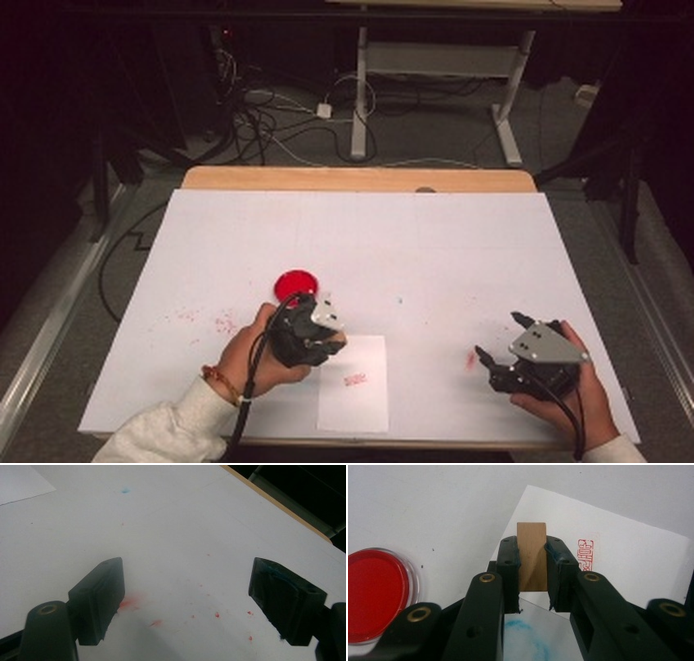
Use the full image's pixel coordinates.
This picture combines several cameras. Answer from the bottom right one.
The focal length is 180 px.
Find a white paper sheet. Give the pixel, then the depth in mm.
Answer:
[629,563], 149 mm

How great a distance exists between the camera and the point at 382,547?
168 mm

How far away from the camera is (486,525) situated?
0.543 ft

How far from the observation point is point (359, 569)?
0.496 feet

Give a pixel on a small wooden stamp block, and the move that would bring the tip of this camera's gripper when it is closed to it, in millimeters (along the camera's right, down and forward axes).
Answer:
(531, 557), offset (2, 2, -6)

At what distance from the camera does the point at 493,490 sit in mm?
173

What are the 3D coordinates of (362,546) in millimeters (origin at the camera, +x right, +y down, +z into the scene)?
(-154, -16, 170)

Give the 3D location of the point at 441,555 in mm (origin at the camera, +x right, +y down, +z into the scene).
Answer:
(-73, -7, 162)

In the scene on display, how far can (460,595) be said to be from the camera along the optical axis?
0.503ft

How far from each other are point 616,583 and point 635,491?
8.8 centimetres

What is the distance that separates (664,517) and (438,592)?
0.688 feet

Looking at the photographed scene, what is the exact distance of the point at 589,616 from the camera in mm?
65

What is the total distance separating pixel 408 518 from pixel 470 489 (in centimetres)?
6.7

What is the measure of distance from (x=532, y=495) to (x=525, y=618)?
0.370 feet

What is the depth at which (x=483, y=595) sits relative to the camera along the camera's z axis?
0.219 feet

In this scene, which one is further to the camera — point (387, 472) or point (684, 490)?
point (387, 472)

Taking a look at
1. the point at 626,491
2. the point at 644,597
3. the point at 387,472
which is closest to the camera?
the point at 644,597

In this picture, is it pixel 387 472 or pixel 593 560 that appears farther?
pixel 387 472

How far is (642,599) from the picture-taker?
14.2cm
